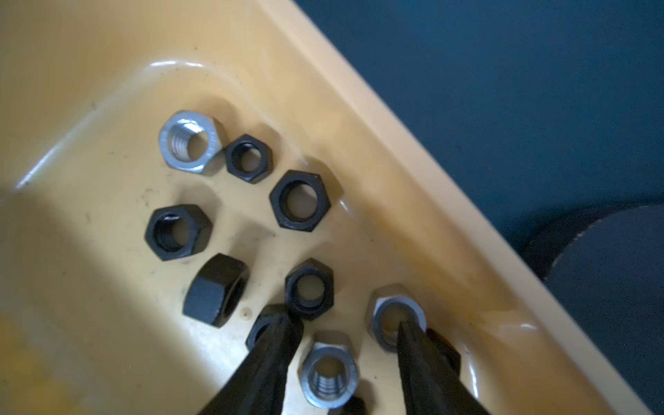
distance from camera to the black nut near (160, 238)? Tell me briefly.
Close to 9.6 cm.
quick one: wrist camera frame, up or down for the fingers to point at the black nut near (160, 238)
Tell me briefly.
Camera frame says up.
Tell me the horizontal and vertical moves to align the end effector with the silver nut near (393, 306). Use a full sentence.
Move 2.4 cm right and 0.6 cm up to align with the silver nut near (393, 306).
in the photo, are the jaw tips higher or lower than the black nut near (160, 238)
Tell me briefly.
In the photo, the jaw tips appear lower than the black nut near (160, 238).
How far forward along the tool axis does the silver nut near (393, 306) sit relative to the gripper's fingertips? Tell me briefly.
0.9 cm forward.
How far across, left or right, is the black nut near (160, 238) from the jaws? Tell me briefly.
It's 7.4 cm left.
